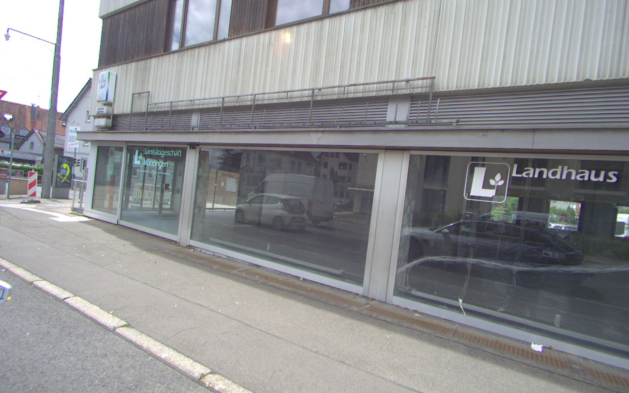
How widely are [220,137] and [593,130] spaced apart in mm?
5869

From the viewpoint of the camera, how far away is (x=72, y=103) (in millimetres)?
40446

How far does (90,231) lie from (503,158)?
9252mm

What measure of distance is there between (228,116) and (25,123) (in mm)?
77286

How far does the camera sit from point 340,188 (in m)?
11.6

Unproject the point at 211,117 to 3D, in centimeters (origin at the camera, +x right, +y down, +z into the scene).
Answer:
(-235, -190, 725)

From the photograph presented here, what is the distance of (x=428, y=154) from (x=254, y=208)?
8870mm

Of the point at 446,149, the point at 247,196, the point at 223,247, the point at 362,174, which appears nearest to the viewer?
the point at 446,149

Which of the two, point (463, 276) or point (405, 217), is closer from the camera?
point (405, 217)

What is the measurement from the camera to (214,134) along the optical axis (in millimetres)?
6708

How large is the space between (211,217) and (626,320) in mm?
12353

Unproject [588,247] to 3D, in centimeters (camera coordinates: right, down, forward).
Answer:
(1010, 151, 1198)

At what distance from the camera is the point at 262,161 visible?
492 inches

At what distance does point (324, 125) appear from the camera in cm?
539

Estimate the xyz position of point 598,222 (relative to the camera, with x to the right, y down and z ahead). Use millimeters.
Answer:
(10363, 608, 11850)

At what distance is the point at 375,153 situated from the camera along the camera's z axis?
512cm

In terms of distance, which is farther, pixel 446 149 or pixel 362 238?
pixel 362 238

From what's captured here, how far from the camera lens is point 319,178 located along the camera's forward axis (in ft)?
38.8

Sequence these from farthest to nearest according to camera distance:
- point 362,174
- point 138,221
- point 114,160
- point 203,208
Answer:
point 362,174 > point 114,160 > point 138,221 > point 203,208

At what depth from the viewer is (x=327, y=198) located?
38.6ft

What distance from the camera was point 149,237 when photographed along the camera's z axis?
8.24m

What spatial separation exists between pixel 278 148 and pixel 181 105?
3.20 m
